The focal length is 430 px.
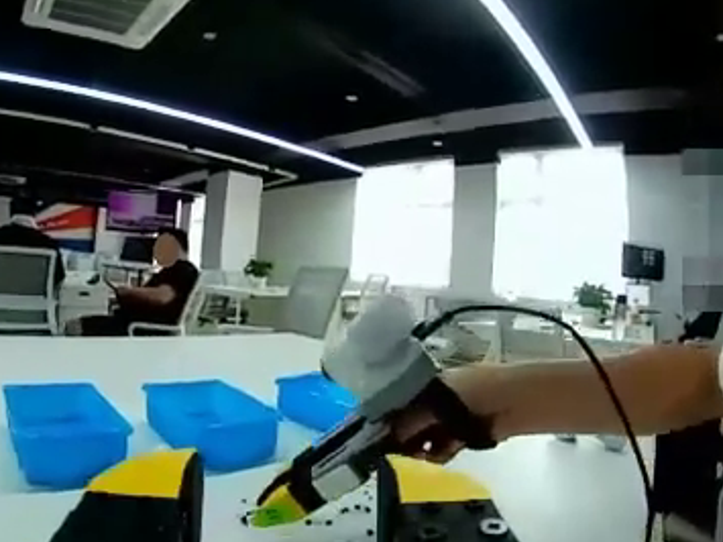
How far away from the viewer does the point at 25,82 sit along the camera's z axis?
8.394 ft

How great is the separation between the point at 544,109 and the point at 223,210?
3.728 meters

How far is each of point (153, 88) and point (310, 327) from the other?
9.319 feet

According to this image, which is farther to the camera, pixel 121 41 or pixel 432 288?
pixel 432 288

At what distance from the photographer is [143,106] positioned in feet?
11.223

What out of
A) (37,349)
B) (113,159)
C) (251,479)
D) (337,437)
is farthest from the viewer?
(113,159)

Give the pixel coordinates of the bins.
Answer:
(210,418)

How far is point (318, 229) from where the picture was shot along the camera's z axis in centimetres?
522.6

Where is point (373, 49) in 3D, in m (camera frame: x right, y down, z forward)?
(0.146, -1.609, 2.878)

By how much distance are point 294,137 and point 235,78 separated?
147.7 centimetres

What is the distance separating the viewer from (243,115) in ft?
13.144

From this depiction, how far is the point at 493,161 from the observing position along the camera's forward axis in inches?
179.58

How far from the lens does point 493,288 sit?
4.486 meters

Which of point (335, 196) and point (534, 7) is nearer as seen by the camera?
point (534, 7)

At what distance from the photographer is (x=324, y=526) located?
0.333m

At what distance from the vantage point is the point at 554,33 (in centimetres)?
247.2

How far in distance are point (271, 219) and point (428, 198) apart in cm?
202.4

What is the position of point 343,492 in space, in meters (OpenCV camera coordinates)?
(-0.007, 0.154, 0.274)
